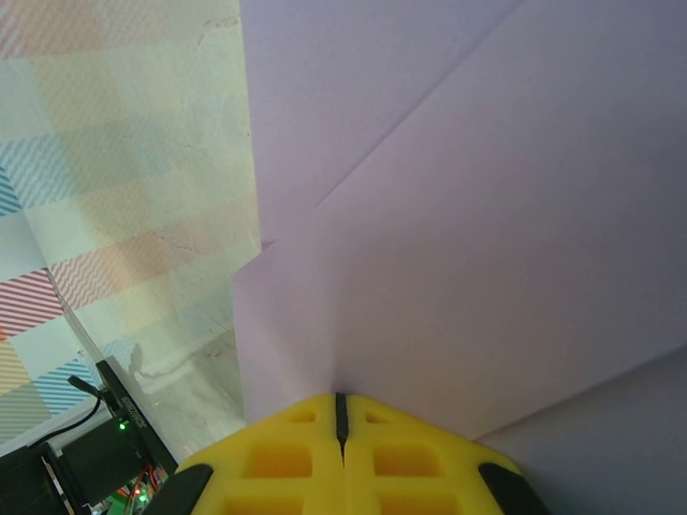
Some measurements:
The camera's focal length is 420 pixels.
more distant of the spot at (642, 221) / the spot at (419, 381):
The spot at (419, 381).
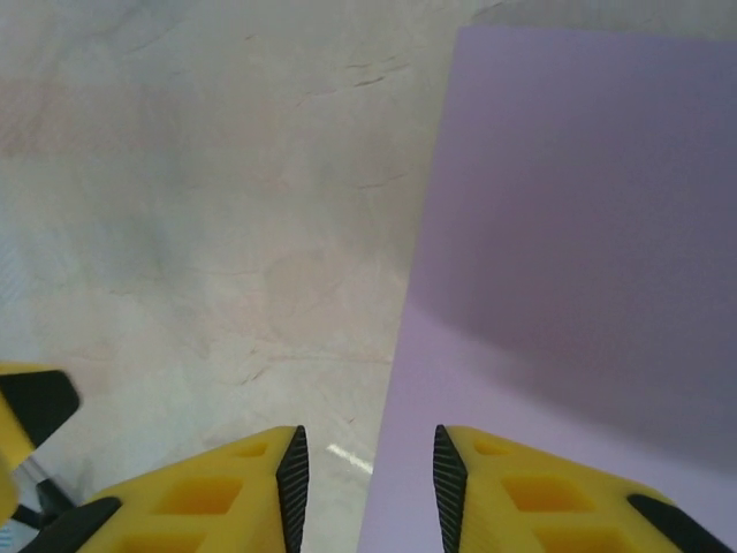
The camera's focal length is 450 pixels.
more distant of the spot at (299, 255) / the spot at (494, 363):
The spot at (299, 255).
